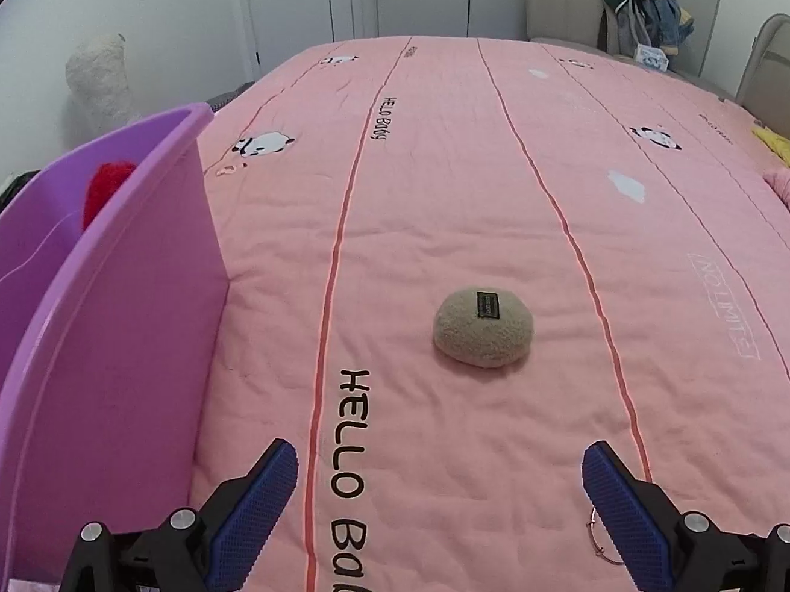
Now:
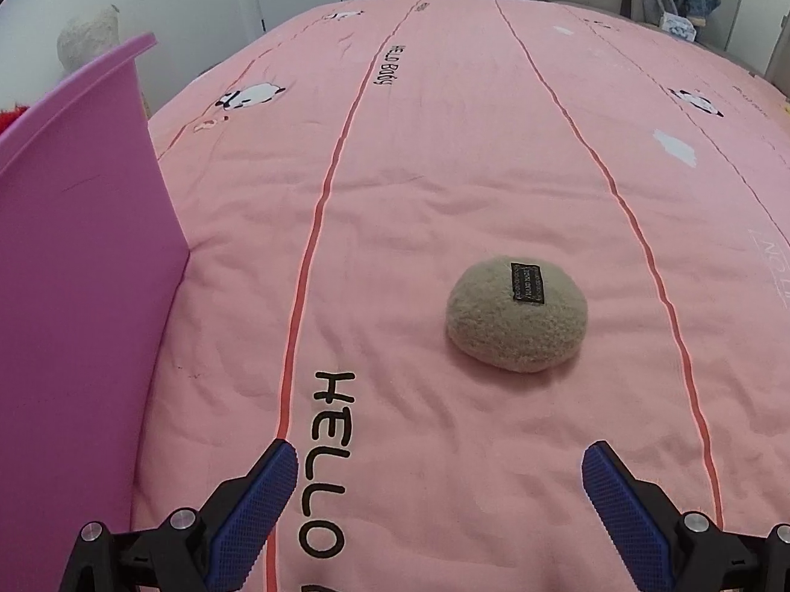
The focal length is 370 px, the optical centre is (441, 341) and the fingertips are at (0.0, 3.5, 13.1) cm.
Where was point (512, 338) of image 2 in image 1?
[478, 343]
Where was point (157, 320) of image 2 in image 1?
[208, 334]
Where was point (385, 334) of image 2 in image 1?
[391, 343]
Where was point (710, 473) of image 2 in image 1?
[637, 440]
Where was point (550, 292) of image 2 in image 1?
[503, 311]
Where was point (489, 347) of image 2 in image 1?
[462, 349]
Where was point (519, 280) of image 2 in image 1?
[482, 304]
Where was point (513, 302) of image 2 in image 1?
[478, 318]
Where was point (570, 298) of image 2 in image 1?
[518, 315]
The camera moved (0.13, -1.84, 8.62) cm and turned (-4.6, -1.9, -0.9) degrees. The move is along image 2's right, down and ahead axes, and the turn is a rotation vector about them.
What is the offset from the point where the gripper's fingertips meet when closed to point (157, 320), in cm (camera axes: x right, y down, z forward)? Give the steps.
Same point in image 1: (208, 334)
Lens distortion: too large to triangulate
Depth by eye ≈ 19.7 cm
Right of the camera ≈ -19.3 cm
Down from the camera ≈ -1.4 cm
From the fingertips = (right, down, depth) − fingertips = (-19.3, -1.4, 19.7) − (0.0, 3.5, 13.1) = (-19.3, -4.9, 6.6) cm
If I closed now, would that point be between the fingertips? no
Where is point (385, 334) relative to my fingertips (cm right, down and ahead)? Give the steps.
Same point in image 1: (391, 343)
Lens distortion: small
Without the rotation = (391, 343) rotated by (4.6, 1.9, 0.9) degrees = (404, 313)
Disparity in y = 313 − 334 = -21 px
Pixels from centre = 313 − 341 = -28 px
Depth = (focal length × move down − pixels from centre × move ahead) / disparity = (370 × (-1.84) − (-28) × 8.62) / (-21) = (-680.8 − (-241.36)) / (-21) = -439.44 / (-21) = 20.9 cm
Right of the camera = (x − centre x) × depth / focal length = (385 − 441) × 20.9 / 370 = -3.2 cm
Down from the camera = (y − centre y) × depth / focal length = (334 − 341) × 20.9 / 370 = -0.4 cm
From the fingertips = (right, down, depth) − fingertips = (-3.2, -0.4, 20.9) − (0.0, 3.5, 13.1) = (-3.2, -3.9, 7.8) cm
If I closed now, would that point be between the fingertips? no
